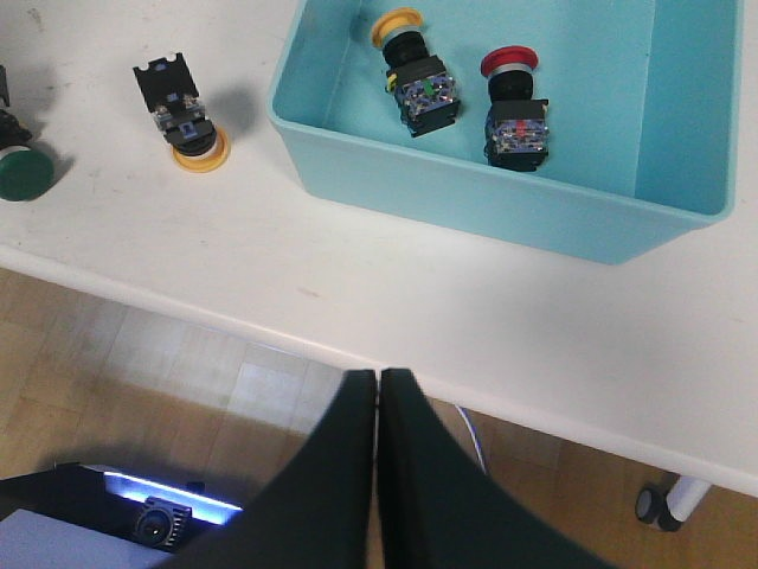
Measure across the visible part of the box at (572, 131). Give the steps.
Real size ~ 23.6 cm
Endpoints: (278, 131), (736, 131)
Size in pixels = 736 - 278 = 458 px
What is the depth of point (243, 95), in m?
0.43
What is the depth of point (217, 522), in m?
0.97
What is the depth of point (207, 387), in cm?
113.4
